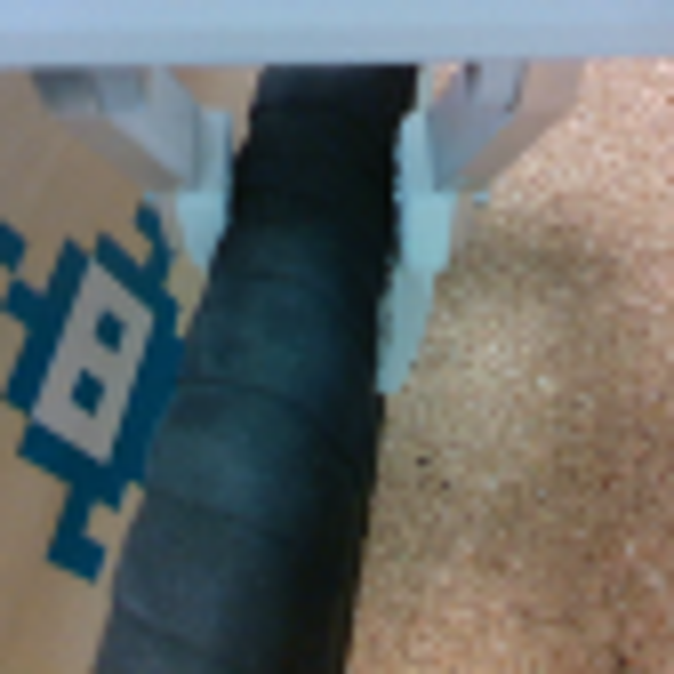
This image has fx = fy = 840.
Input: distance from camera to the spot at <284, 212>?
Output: 14.3 centimetres
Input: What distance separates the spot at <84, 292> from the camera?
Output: 15.7 centimetres
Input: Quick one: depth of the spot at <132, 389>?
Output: 16.6 centimetres
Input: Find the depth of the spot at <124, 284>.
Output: 16.5 centimetres
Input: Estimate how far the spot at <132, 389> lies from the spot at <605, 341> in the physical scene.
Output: 15.7 centimetres
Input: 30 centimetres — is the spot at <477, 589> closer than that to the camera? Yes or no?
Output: Yes
